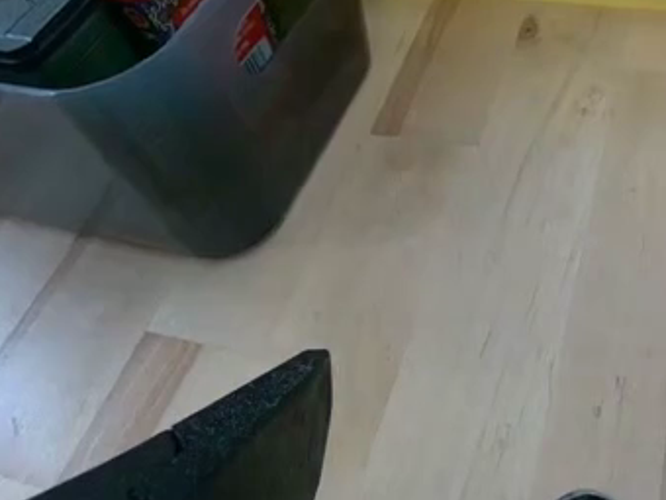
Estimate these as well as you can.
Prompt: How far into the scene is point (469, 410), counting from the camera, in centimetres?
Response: It's 16.9 cm away.

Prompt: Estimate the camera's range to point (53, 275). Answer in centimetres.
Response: The depth is 24.7 cm.

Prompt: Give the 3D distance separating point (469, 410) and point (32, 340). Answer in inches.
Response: I'd say 5.9 in.

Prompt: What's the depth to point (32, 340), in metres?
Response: It's 0.231 m away.

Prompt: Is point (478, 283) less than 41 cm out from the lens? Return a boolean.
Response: true

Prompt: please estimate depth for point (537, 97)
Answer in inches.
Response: I'd say 9.1 in.

